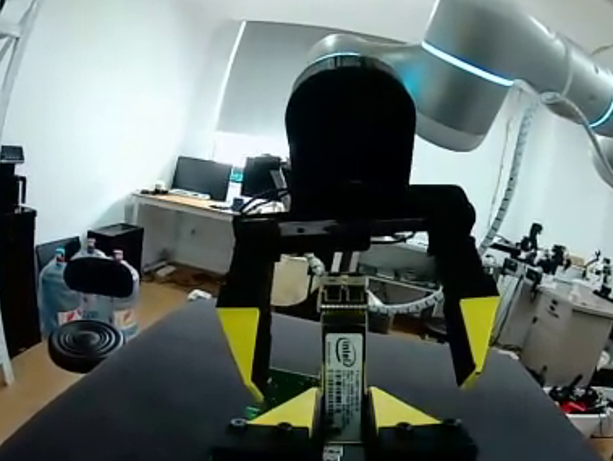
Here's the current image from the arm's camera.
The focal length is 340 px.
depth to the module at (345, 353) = 0.110 m.
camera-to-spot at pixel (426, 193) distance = 0.177 m.
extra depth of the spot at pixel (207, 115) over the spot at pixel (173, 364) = 2.781 m.
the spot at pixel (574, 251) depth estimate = 2.520 m.
